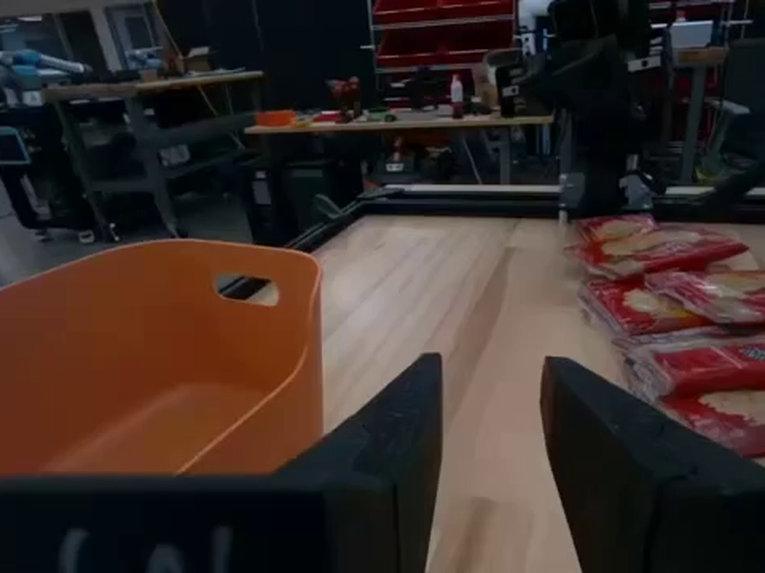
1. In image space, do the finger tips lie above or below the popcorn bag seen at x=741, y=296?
The finger tips appear below the popcorn bag seen at x=741, y=296 in the image.
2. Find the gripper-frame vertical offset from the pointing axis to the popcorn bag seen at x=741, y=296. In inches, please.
It's 3.9 inches down in the gripper's frame.
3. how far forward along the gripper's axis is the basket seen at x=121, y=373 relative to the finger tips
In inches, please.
9.0 inches from the fingertips.
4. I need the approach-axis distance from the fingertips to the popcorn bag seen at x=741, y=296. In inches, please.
Around 12.4 inches forward.
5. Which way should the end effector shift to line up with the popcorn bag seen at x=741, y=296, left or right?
From what I can see, right.
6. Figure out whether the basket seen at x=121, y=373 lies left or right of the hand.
Going by the photo, left.
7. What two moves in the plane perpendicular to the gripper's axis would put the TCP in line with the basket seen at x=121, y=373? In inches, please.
It's 9.8 inches left and 5.0 inches down in the gripper's frame.
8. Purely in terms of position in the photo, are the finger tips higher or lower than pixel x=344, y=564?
In the photo, the finger tips appear higher than pixel x=344, y=564.
